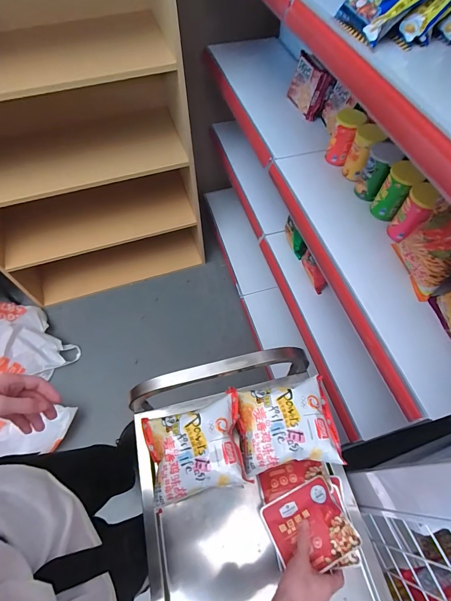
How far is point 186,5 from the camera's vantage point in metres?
0.974

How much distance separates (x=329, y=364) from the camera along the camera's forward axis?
1.049m

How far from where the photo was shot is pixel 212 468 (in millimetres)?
512

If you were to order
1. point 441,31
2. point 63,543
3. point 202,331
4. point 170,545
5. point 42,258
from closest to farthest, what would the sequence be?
1. point 63,543
2. point 441,31
3. point 170,545
4. point 42,258
5. point 202,331

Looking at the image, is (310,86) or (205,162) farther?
(205,162)

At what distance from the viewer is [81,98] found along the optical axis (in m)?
1.194

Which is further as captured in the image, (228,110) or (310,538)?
(228,110)

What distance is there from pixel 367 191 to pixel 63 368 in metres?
1.490

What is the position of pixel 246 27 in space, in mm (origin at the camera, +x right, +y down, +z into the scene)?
(72, -952, 1096)

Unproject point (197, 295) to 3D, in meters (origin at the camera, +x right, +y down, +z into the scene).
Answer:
(-0.153, -0.028, 1.691)

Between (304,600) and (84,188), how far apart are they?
1.261 m

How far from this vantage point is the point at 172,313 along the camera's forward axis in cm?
165.7

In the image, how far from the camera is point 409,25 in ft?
1.437

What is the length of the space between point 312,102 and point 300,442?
2.885 feet

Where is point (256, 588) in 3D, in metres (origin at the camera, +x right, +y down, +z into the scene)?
(0.063, 0.583, 0.636)

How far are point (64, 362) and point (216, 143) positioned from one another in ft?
4.198

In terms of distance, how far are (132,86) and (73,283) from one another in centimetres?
93.9

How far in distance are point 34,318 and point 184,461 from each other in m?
1.382

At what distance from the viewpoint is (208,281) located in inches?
67.49

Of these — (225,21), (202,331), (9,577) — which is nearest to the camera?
(9,577)

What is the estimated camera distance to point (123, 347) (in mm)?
1611

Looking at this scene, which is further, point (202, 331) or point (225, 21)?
point (202, 331)

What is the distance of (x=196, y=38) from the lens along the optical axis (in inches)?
44.29
